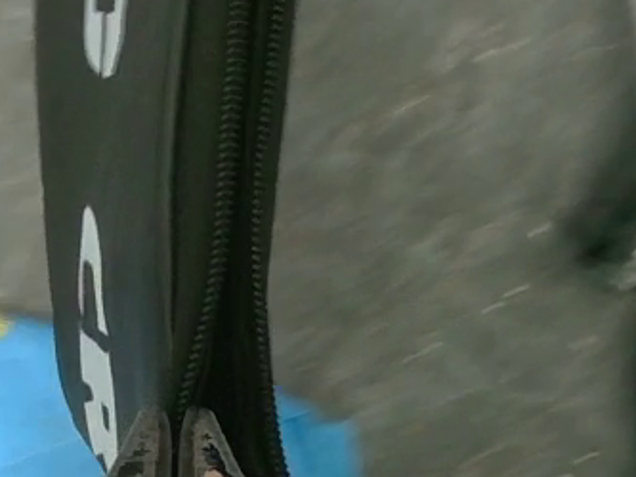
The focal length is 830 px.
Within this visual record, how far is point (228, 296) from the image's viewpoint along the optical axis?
153 mm

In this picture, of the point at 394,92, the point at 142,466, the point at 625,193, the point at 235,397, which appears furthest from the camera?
the point at 394,92

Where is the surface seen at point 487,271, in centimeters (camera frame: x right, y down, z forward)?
(6.9, 1.5, 35.8)

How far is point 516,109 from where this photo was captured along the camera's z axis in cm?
36.7

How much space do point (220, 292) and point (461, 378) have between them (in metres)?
0.221

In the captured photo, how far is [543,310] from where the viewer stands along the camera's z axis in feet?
1.151

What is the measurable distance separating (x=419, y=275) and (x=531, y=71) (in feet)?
0.314

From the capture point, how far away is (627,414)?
33.6 centimetres

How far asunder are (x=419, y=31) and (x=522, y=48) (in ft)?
0.144

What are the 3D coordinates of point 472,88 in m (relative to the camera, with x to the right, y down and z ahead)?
(0.063, -0.062, 0.373)

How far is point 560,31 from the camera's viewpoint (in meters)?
0.368

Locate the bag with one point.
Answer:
(140, 153)

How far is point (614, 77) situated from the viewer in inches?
14.18

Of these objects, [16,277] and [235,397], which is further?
[16,277]

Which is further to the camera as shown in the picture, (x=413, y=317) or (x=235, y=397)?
(x=413, y=317)

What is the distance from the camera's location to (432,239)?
36.6cm

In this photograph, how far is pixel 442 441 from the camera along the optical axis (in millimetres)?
351
